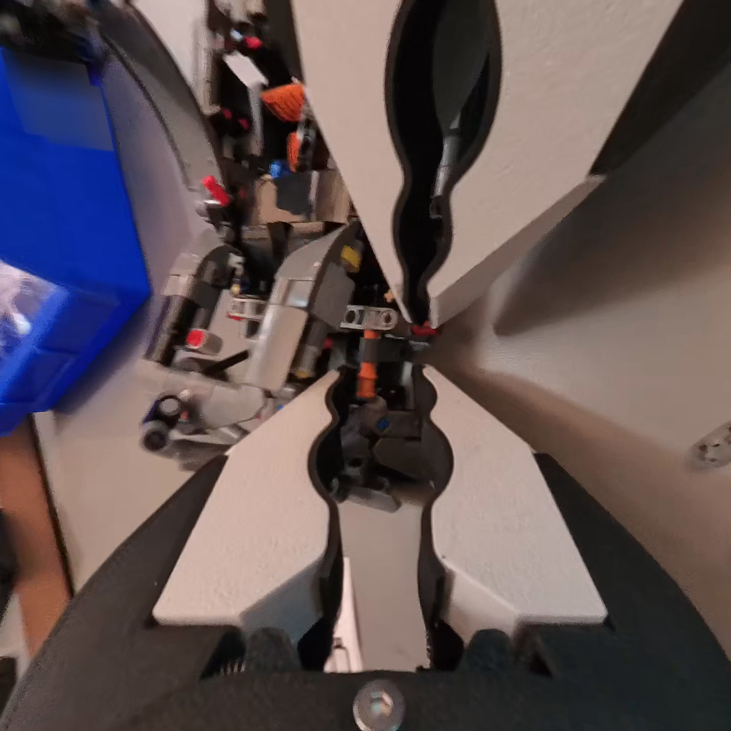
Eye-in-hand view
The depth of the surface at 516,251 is four inches.
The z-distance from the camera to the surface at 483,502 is three inches.
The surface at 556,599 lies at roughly two inches from the camera.
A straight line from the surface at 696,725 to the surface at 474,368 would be five inches long.
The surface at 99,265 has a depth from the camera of ten inches.
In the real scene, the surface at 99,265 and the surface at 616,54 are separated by eleven inches, point to point.
